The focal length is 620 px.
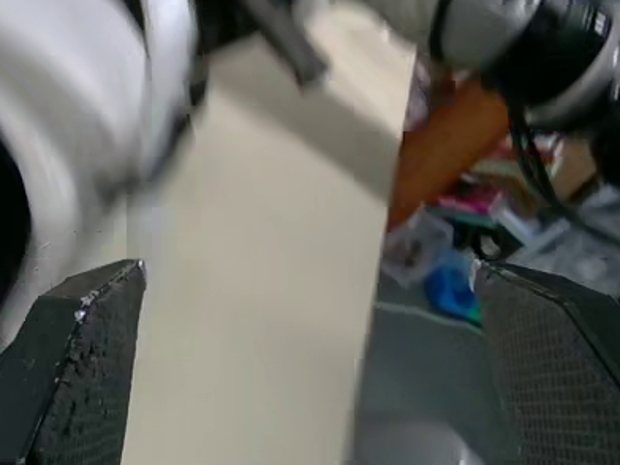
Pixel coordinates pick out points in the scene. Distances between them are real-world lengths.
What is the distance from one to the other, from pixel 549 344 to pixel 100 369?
2.24 inches

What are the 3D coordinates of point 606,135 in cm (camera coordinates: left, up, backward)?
(-14.0, 4.6, -30.8)

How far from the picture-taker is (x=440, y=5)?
0.279 metres

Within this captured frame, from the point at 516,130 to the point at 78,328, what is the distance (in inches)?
11.78

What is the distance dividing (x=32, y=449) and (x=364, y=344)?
20.0 centimetres

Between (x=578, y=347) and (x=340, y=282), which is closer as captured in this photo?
(x=578, y=347)

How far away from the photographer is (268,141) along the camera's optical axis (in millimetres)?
276

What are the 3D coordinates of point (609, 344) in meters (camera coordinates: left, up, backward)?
(-0.034, -0.013, -0.073)

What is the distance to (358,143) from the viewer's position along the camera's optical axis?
1.076 ft

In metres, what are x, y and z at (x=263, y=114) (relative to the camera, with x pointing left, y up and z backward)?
(0.022, 0.054, -0.285)

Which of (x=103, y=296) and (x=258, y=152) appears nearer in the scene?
(x=103, y=296)

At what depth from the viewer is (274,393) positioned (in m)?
0.199

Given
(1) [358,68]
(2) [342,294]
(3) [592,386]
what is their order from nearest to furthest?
(3) [592,386]
(2) [342,294]
(1) [358,68]

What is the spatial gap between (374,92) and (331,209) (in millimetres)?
125

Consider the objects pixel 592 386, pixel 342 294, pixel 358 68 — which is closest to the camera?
pixel 592 386

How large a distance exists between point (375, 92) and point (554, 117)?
0.107m

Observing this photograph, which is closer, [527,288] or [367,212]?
[527,288]

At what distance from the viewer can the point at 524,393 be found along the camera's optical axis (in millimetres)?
89

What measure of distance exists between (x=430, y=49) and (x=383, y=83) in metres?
0.094

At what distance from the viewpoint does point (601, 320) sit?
0.254 feet

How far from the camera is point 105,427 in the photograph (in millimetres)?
77

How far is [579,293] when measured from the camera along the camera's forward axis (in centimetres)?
8.3

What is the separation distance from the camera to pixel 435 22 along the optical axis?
0.286 metres
